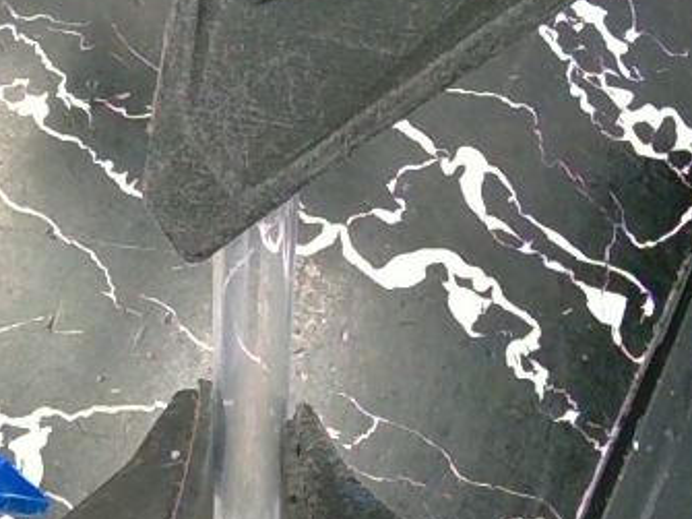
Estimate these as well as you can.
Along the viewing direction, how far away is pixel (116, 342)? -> About 28.1 centimeters.
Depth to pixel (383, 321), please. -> About 31.9 centimeters.
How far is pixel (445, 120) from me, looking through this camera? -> About 33.9 centimeters.
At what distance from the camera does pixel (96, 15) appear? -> About 29.2 centimeters.
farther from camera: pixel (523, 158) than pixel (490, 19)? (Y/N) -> Y.
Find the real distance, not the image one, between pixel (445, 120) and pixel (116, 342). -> About 14.6 centimeters.
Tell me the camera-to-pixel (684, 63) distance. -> About 38.7 centimeters.
